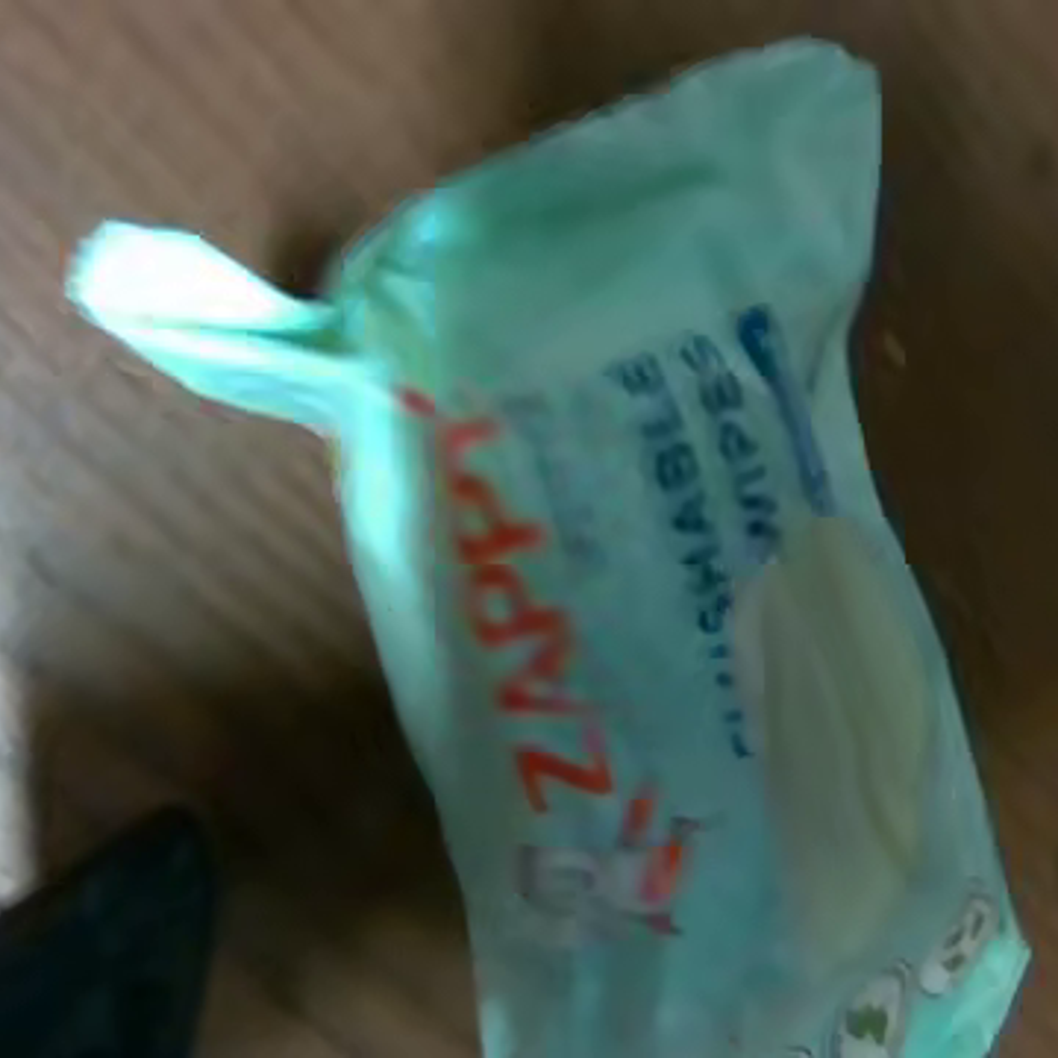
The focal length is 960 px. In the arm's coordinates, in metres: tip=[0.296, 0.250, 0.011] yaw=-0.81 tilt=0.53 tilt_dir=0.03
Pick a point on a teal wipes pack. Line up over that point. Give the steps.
Teal wipes pack: pixel (559, 365)
Going straight down, the gripper lands at: (612, 875)
Error right in the picture ≈ -0.012 m
Error up in the picture ≈ 0.047 m
Picture right, in the arm's axes = (cos(yaw), sin(yaw)) = (cos(-0.81), sin(-0.81)) = (0.689, -0.724)
Picture up, in the arm's axes = (-sin(yaw), cos(yaw)) = (0.724, 0.689)
Move = error right × picture right + error up × picture up = -0.012 × (0.689, -0.724) + 0.047 × (0.724, 0.689) = (0.026, 0.041) m
New position = tip + move = (0.296, 0.250) + (0.026, 0.041) = (0.322, 0.291) m
Distance to move = √(0.026² + 0.041²) = 0.049 m
Lined up before moving (within 0.02 m)? 0.049 ≥ 0.02, so no
